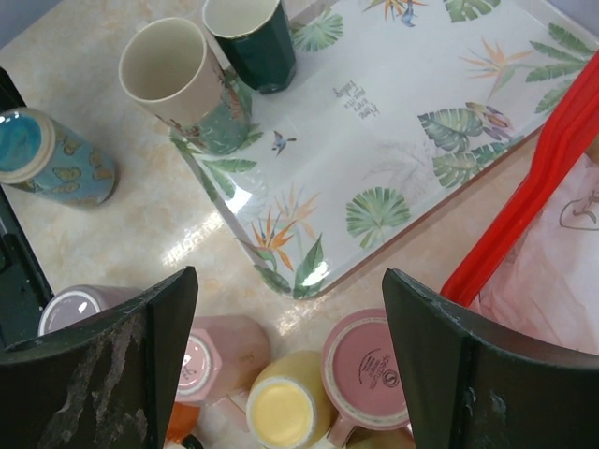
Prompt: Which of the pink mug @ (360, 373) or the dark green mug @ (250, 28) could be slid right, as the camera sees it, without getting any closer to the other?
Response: the pink mug

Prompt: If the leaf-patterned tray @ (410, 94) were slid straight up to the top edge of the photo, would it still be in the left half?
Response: no

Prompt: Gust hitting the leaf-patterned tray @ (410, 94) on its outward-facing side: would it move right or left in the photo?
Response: left

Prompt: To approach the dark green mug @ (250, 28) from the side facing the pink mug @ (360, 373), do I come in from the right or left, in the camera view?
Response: right

